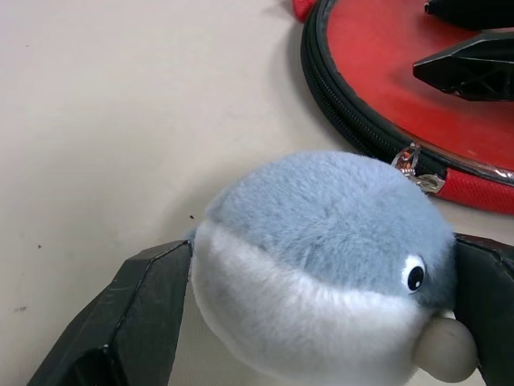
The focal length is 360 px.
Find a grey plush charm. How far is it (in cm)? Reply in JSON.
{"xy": [324, 278], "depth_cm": 8.0}
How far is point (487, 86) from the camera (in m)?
0.150
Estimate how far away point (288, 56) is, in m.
0.202
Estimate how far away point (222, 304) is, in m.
0.088
